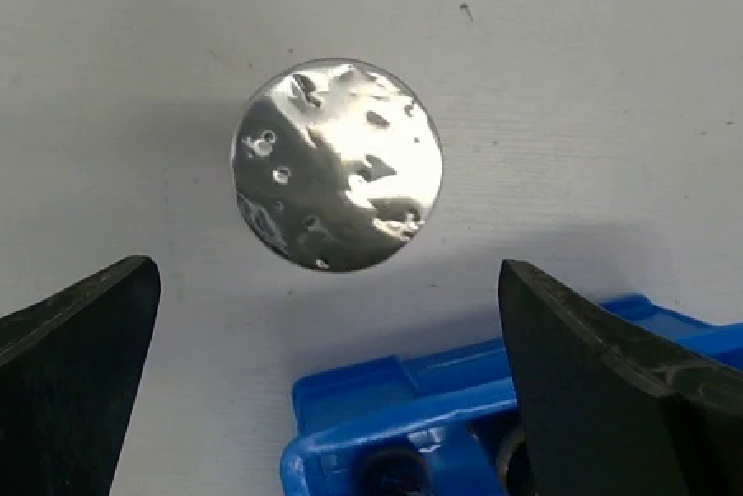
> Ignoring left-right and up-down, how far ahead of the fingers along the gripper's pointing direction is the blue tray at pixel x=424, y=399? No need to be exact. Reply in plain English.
Looking down the gripper's axis, the fingertips are behind the blue tray by 16 millimetres.
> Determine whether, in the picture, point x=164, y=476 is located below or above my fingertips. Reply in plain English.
Point x=164, y=476 appears below the fingertips in the picture.
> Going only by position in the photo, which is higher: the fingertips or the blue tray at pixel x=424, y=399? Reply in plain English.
In the photo, the fingertips appear higher than the blue tray at pixel x=424, y=399.
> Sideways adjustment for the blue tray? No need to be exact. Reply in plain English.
For the fingers to line up with the blue tray, the hand should shift 34 millimetres right.
